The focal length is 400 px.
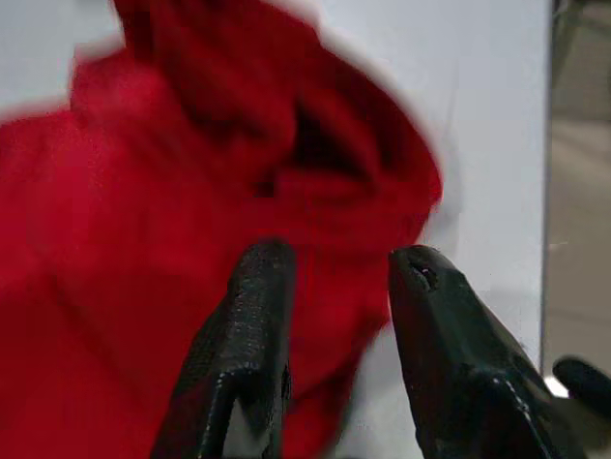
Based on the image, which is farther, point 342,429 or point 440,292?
point 342,429

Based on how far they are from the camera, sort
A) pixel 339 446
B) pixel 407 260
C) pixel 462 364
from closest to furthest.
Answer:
pixel 462 364 < pixel 407 260 < pixel 339 446

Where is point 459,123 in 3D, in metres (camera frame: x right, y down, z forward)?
(0.078, -0.053, 0.197)

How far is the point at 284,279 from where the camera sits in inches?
3.01

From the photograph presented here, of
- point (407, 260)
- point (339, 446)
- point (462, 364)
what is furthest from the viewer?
point (339, 446)

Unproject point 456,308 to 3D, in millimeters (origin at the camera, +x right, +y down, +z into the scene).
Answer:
(26, 14, 68)

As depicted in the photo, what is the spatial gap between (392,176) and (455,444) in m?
0.112

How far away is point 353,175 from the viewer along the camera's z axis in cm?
15.8

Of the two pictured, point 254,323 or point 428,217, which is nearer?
point 254,323

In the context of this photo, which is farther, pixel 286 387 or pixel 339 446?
pixel 339 446

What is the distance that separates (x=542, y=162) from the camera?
0.178m

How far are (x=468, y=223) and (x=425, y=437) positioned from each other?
115mm

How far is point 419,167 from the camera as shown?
162 mm

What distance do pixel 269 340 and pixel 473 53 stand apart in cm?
22.3

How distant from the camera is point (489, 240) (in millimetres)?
163

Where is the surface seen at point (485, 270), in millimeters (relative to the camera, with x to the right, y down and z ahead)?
(73, 17, 157)

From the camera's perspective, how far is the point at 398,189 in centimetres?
15.8

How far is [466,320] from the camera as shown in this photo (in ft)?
0.215

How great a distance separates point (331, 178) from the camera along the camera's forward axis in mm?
157

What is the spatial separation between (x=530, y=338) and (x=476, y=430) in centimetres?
10.2

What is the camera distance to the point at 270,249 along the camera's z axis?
8.6 centimetres

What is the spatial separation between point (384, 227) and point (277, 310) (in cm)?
9.2
